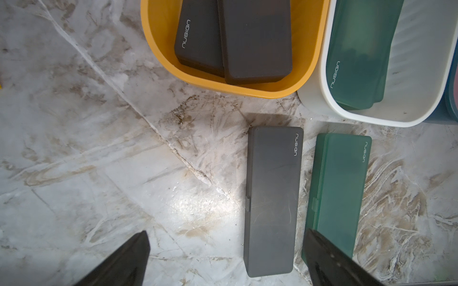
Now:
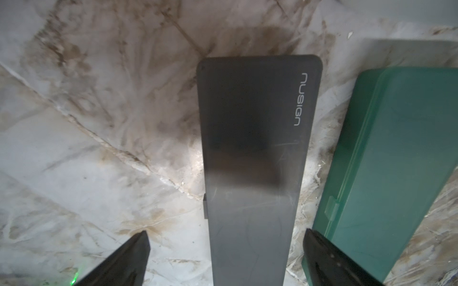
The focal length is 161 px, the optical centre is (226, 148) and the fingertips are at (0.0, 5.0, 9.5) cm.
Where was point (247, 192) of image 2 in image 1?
[273, 192]
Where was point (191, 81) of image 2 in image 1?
[242, 134]
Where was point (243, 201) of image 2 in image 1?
[271, 197]
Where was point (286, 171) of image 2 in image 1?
[292, 180]
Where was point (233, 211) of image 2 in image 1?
[264, 205]
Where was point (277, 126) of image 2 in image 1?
[287, 156]
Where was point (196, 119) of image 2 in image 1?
[242, 153]
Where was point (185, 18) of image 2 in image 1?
[243, 108]
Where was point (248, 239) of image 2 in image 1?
[272, 228]
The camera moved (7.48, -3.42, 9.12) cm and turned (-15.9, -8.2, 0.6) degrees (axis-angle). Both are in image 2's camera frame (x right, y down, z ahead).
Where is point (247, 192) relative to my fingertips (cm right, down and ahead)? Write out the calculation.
Same point in image 1: (273, 192)
Lens distortion: small
Without the rotation = (273, 192) rotated by (15.9, 8.2, -0.6) degrees = (297, 147)
Parallax in x = 297 - 247 = 50 px
Pixels from centre = 297 - 226 = 71 px
Depth = (focal length * move right - pixels from centre * move ahead) / parallax = (161 * 7.48 - 71 * 9.12) / 50 = (1204.28 - 647.52) / 50 = 556.76 / 50 = 11.1 cm
Right of the camera ~ 1.5 cm
Down from the camera ~ 2.8 cm
Offset = (right, down, depth) - fingertips = (1.5, 2.8, 11.1) - (0.0, 5.0, 9.5) = (1.5, -2.2, 1.6) cm
Would closing now pinch that exact spot? no
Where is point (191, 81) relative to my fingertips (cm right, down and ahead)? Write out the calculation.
Same point in image 1: (242, 134)
Lens distortion: small
Without the rotation = (242, 134) rotated by (15.9, 8.2, -0.6) degrees = (267, 85)
Parallax in x = 267 - 191 = 76 px
Pixels from centre = 267 - 226 = 41 px
Depth = (focal length * move right - pixels from centre * move ahead) / parallax = (161 * 7.48 - 41 * 9.12) / 76 = (1204.28 - 373.92) / 76 = 830.36 / 76 = 10.9 cm
Right of the camera ~ -2.4 cm
Down from the camera ~ -4.3 cm
Offset = (right, down, depth) - fingertips = (-2.4, -4.3, 10.9) - (0.0, 5.0, 9.5) = (-2.4, -9.3, 1.4) cm
Would closing now pinch that exact spot? no
